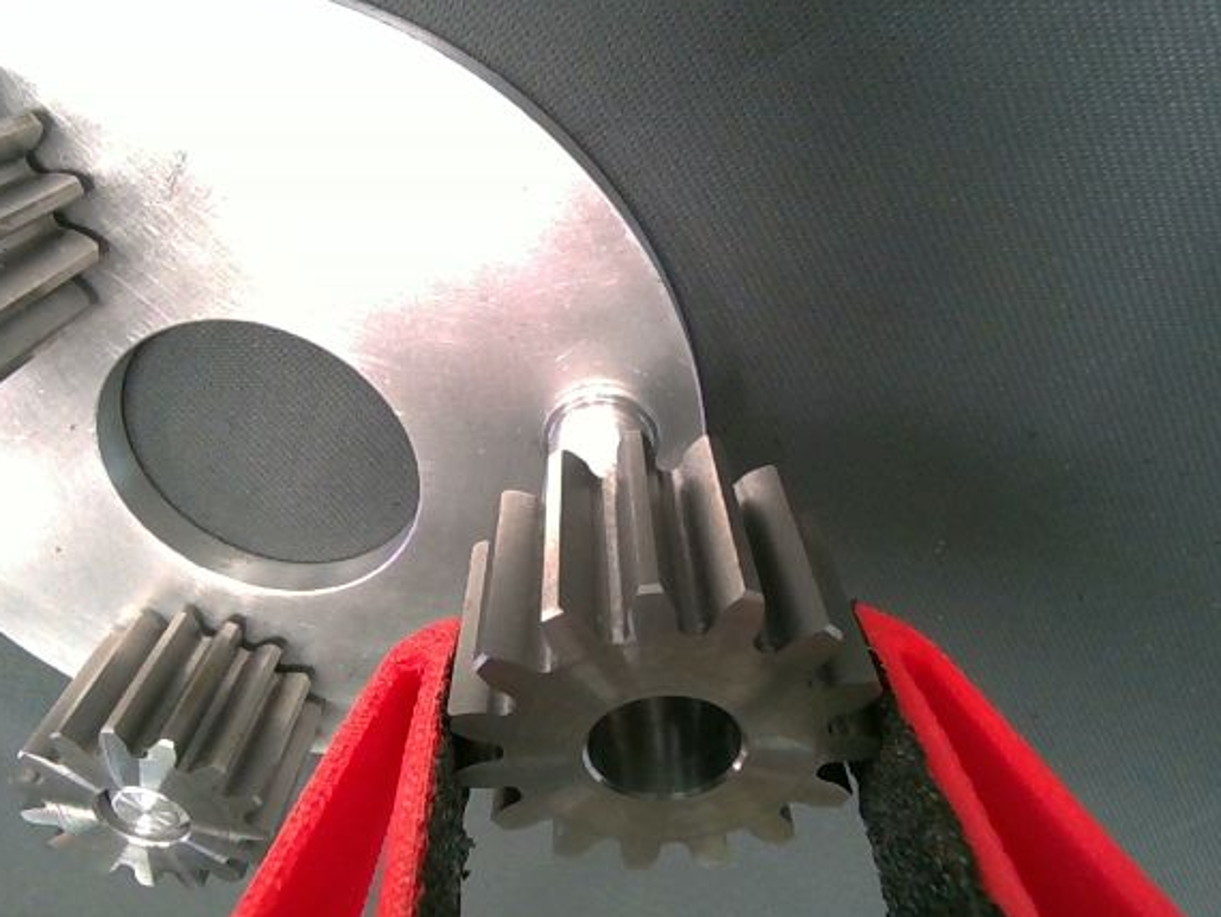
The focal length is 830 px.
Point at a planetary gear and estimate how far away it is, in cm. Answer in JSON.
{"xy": [665, 682], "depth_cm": 7.5}
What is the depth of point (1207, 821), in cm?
16.7
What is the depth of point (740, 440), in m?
0.127
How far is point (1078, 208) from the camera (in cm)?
10.6
